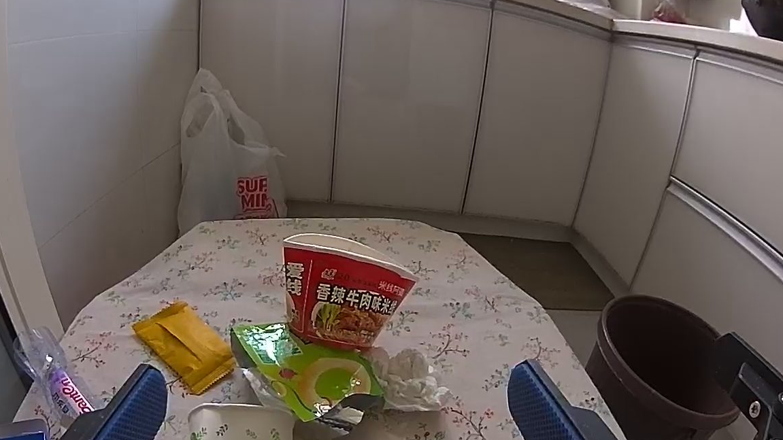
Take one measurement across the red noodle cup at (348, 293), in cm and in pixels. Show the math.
Physical span ≈ 11.2 cm
Endpoints: (285, 282), (399, 303)
Apparent span = √((399 − 285)² + (303 − 282)²) = 116 px
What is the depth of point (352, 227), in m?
0.709
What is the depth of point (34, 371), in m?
0.298
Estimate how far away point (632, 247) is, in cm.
90.6
